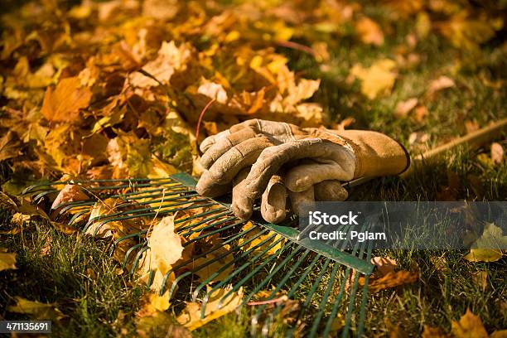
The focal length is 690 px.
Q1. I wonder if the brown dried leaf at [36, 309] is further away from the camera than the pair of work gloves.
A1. No

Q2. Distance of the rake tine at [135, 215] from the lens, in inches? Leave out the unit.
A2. 32.6

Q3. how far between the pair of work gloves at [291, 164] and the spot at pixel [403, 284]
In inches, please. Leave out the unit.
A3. 7.5

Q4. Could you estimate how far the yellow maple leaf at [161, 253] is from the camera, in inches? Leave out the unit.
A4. 30.1

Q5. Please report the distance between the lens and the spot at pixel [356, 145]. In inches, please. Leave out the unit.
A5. 33.8

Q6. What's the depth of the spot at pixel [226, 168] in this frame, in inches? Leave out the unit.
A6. 31.4

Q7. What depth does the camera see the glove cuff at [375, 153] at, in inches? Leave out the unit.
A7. 34.5

